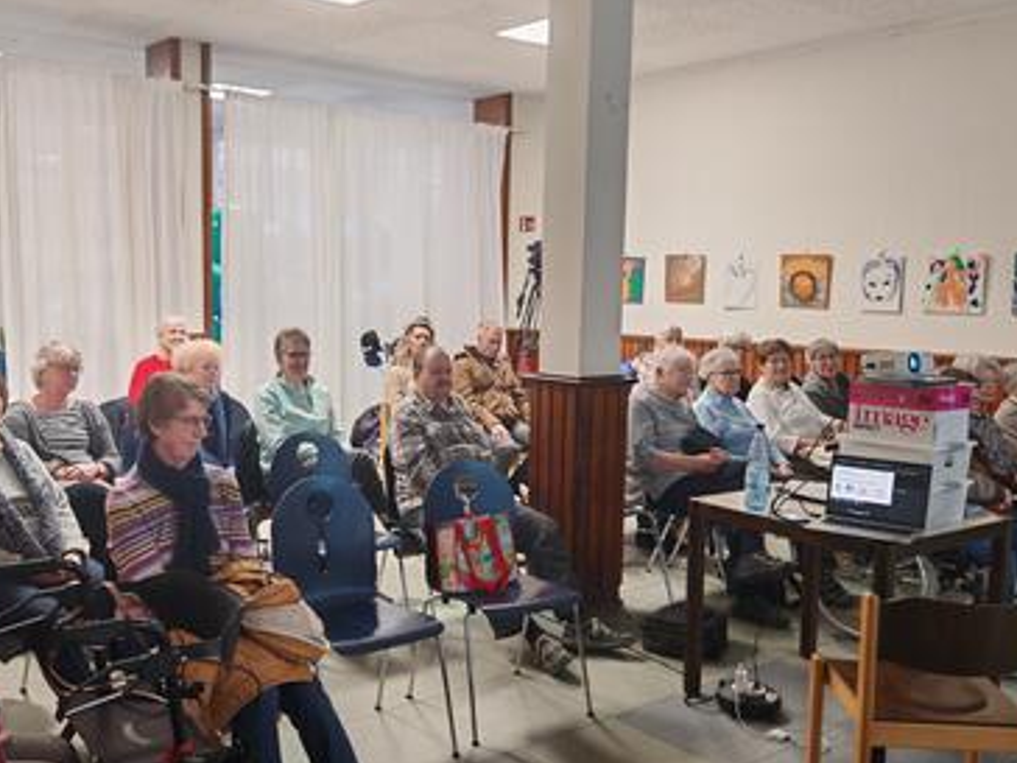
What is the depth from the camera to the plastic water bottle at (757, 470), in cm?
331.6
